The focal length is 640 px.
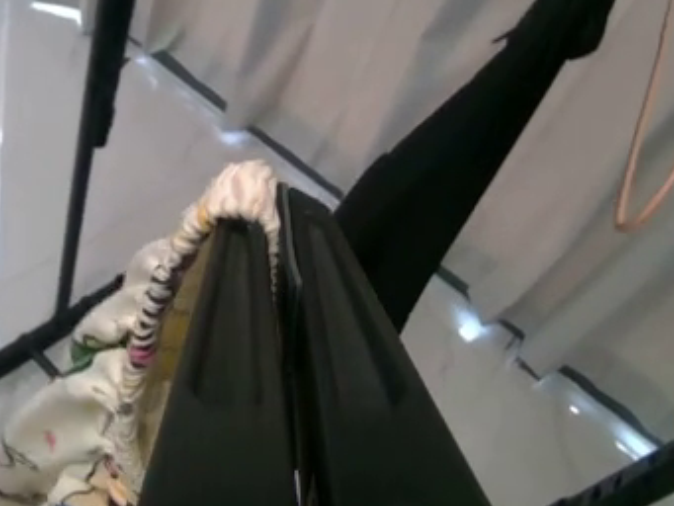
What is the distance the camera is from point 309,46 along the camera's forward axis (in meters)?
1.520

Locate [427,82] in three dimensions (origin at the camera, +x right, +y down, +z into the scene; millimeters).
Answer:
(183, -354, 1369)

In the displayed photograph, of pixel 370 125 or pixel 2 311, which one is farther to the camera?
pixel 370 125

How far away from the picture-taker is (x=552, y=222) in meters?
1.408

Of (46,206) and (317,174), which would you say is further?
(317,174)

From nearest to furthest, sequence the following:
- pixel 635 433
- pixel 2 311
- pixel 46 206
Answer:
pixel 2 311
pixel 46 206
pixel 635 433

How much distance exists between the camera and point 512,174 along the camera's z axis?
1409 mm

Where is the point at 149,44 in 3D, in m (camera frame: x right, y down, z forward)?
(-0.526, -0.590, 1.731)

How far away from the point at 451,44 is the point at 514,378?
2.379ft

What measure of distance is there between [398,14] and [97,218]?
765 millimetres

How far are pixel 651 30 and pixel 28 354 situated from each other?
3.848 ft

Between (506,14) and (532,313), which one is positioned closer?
(506,14)

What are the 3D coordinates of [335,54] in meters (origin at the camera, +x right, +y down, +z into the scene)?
(-0.007, -0.458, 1.486)

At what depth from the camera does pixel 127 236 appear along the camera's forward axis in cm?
133.2

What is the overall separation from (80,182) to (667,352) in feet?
3.860

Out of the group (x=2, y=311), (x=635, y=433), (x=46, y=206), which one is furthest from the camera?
(x=635, y=433)

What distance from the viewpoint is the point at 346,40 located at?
4.763ft

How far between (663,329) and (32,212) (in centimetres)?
129.0

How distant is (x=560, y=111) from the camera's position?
1.283 metres

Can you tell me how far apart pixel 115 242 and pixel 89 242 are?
0.054 m

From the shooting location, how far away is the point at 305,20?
1484 millimetres

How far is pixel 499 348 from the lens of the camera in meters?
1.534

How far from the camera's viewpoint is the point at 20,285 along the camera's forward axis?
3.764 ft
